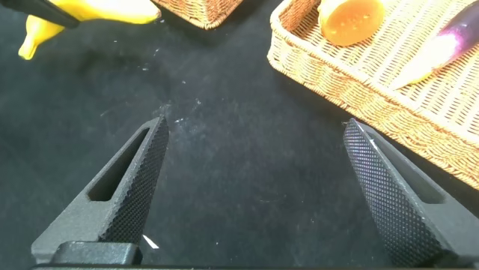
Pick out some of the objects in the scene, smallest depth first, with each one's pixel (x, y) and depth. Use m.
1. wicker basket: [437, 118], 0.229 m
2. purple eggplant: [461, 34], 0.286 m

